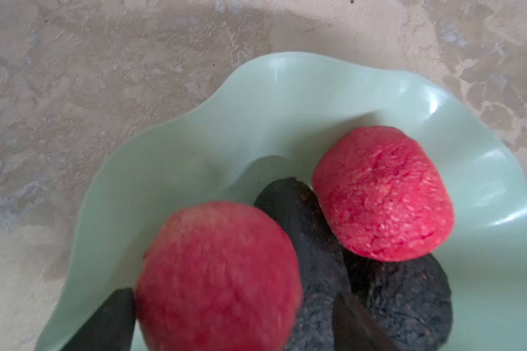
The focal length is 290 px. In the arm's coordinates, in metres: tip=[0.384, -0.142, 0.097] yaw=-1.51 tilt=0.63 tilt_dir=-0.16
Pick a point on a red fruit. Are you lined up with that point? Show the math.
Red fruit: at (214, 250)
Spot straight below the gripper: (229, 310)
Error right in the picture ~ -0.005 m
Error up in the picture ~ 0.018 m
Picture right, in the arm's axes = (cos(yaw), sin(yaw)) = (cos(-1.51), sin(-1.51)) = (0.061, -0.998)
Picture up, in the arm's axes = (-sin(yaw), cos(yaw)) = (0.998, 0.061)
Move = error right * picture right + error up * picture up = -0.005 * (0.061, -0.998) + 0.018 * (0.998, 0.061) = (0.018, 0.006) m
Target = tip + move = (0.384, -0.142) + (0.018, 0.006) = (0.402, -0.136) m
Distance to move = sqrt(0.018**2 + 0.006**2) = 0.019 m
Lined up (within 0.02 m)? 0.019 < 0.02, so yes
